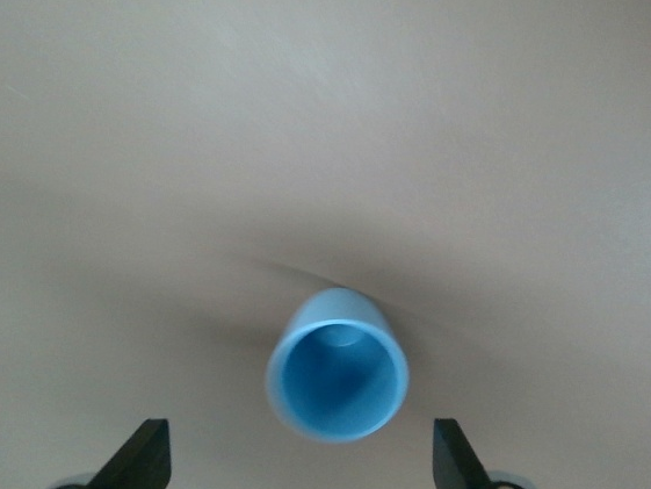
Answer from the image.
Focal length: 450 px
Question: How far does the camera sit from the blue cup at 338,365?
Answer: 31.7 centimeters.

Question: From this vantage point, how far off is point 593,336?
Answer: 33.2 centimeters.

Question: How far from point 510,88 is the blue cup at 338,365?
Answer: 22.3 centimeters.

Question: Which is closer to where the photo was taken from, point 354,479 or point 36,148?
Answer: Point 36,148.

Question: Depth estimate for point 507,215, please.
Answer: 31.9 centimeters.

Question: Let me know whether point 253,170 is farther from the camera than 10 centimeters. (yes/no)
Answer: Yes.

